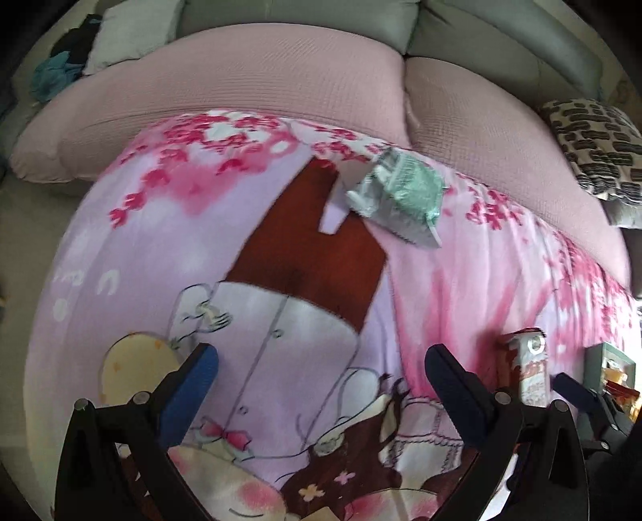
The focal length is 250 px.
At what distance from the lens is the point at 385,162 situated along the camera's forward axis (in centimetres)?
15.0

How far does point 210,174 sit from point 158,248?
0.220 ft

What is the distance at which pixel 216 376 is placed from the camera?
0.352 feet

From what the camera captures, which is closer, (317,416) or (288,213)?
(317,416)

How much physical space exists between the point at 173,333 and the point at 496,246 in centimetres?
24.5

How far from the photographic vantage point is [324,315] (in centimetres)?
12.8

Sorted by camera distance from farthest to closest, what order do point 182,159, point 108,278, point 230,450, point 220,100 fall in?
1. point 220,100
2. point 182,159
3. point 108,278
4. point 230,450

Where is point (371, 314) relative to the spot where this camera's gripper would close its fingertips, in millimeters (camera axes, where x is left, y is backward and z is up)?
(-29, -2, 14)

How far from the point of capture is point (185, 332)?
11.5cm

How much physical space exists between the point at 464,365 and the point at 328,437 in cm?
9.6

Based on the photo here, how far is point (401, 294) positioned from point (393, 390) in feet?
0.184

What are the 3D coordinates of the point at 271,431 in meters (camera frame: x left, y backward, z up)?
(0.025, -0.105, -0.079)

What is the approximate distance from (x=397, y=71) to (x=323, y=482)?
628 millimetres

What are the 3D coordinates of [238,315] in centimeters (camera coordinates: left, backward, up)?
(4.3, -12.3, -2.1)

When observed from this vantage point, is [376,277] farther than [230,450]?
Yes

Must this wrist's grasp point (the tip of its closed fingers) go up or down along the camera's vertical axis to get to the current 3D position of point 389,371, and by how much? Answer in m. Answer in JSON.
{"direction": "down", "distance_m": 0.018}

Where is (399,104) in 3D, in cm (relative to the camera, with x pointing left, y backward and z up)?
(-11.8, -28.9, 25.5)

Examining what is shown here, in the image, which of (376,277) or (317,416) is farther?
(376,277)

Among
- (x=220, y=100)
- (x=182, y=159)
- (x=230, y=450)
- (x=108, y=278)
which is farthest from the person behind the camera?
(x=220, y=100)

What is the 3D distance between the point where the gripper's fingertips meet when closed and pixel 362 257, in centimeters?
5.4

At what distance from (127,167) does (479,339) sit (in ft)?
1.045

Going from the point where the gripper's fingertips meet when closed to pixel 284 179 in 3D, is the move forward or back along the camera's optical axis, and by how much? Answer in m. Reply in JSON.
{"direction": "forward", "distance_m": 0.032}

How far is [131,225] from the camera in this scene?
0.444 feet

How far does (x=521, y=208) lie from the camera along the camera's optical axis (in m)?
0.204

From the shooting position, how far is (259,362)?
115 millimetres

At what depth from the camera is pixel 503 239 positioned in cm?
17.5

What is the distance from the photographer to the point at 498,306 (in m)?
0.151
